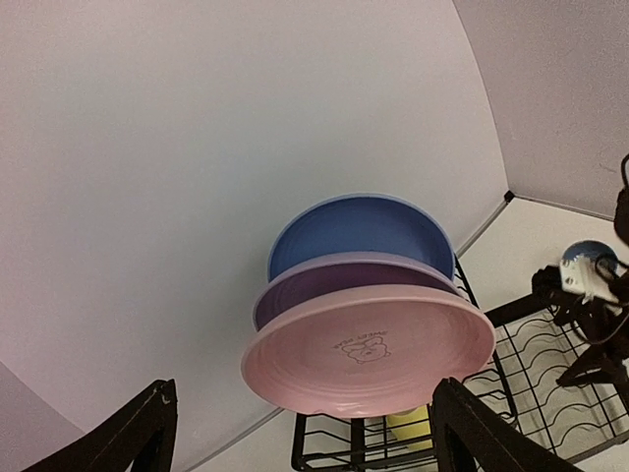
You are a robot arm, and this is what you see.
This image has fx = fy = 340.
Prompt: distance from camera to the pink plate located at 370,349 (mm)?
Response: roughly 249 mm

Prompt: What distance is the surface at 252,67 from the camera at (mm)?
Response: roughly 463 mm

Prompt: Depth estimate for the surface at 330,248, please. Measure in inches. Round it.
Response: roughly 12 in

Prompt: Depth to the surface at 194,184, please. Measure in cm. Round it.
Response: roughly 47 cm

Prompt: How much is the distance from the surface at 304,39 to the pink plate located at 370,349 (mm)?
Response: roughly 472 mm

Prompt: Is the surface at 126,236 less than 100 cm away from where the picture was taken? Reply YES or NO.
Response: YES

